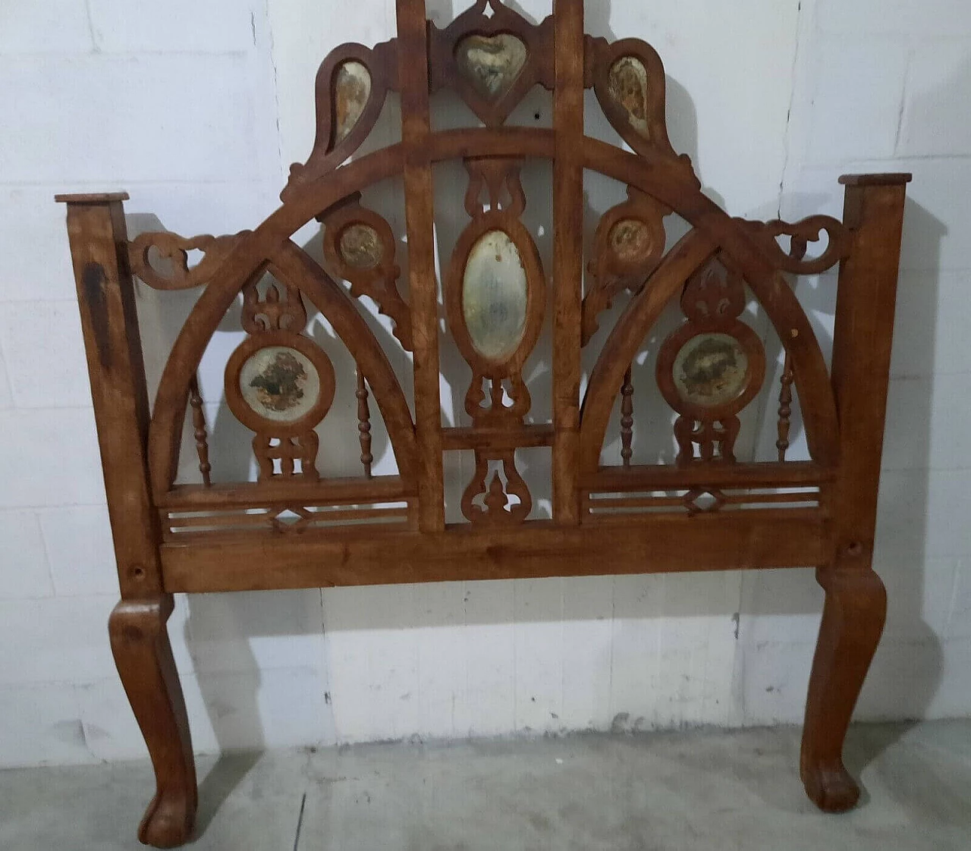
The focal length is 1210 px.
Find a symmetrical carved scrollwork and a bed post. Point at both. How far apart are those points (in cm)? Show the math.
Symmetrical carved scrollwork: pixel (494, 323), depth ~ 223.0 cm
Bed post: pixel (853, 480), depth ~ 230.1 cm
Gap across the image ~ 74.6 cm
Depth gap = 230.1 - 223.0 = 7.1 cm
Distance = sqrt(gap across the image**2 + depth gap**2) = sqrt(74.6**2 + 7.1**2) = 74.9 cm
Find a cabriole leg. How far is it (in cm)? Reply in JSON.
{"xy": [156, 716], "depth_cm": 232.4}
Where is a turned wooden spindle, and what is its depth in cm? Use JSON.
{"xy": [200, 430], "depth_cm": 226.7}
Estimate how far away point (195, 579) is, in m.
2.290
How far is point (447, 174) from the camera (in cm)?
233.2
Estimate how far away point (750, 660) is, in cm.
268.7
